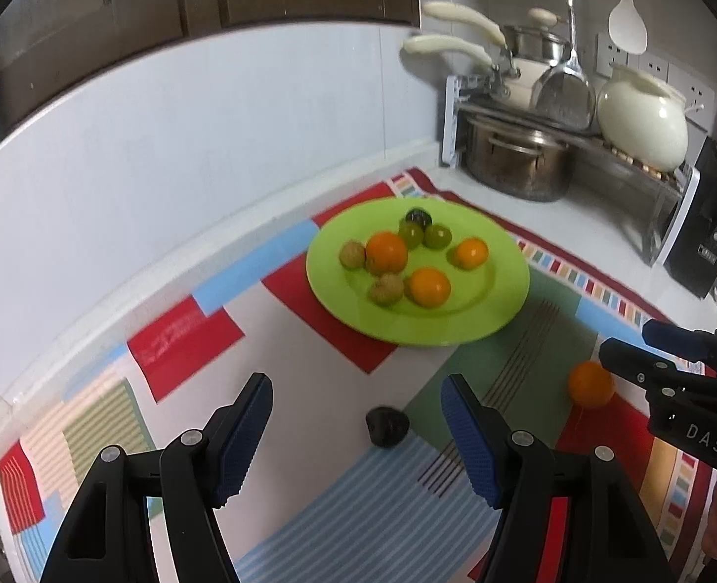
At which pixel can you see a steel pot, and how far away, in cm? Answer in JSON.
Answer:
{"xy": [514, 165], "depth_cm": 37.7}

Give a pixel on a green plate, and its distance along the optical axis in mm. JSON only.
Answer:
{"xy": [479, 306], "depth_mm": 252}

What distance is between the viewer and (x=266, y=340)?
25.2 centimetres

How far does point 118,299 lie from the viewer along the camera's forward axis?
0.747 feet

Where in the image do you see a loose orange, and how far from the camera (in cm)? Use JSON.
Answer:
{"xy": [590, 383], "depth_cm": 16.5}

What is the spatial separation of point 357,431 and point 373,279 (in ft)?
0.47

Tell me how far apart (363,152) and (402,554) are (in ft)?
1.40

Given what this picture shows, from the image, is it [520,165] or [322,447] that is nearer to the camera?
[322,447]

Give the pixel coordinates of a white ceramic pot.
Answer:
(645, 118)

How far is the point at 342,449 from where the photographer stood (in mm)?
184

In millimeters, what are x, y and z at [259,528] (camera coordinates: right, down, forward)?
(-64, 151, 144)

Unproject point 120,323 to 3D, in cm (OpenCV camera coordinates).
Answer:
(-23.1, 2.9, 22.8)

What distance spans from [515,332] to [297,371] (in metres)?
0.19

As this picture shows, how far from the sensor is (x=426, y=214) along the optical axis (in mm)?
322

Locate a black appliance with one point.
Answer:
(706, 242)

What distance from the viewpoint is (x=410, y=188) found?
41.1 cm

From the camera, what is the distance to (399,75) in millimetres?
344

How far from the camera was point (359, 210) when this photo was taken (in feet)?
1.16

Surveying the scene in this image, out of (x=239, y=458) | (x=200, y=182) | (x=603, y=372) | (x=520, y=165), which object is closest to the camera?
(x=239, y=458)

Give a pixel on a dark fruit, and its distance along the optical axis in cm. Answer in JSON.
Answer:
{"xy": [386, 426], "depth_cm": 17.4}

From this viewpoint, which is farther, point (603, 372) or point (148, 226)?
point (148, 226)

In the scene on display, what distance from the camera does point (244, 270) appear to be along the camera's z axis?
0.30 m

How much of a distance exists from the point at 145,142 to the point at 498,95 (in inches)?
18.15
